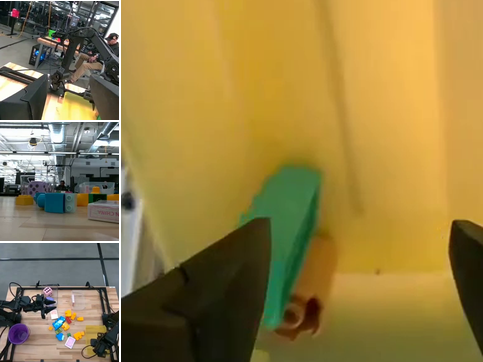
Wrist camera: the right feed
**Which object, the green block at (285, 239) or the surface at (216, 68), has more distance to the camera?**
the surface at (216, 68)

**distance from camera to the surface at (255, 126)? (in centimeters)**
18.1 centimeters

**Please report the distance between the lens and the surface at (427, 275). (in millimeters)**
198 millimeters

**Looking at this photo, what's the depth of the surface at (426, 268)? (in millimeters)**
197 millimeters

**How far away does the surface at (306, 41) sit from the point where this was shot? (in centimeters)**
15.8 centimeters

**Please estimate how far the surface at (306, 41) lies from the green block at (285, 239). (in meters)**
0.077 meters

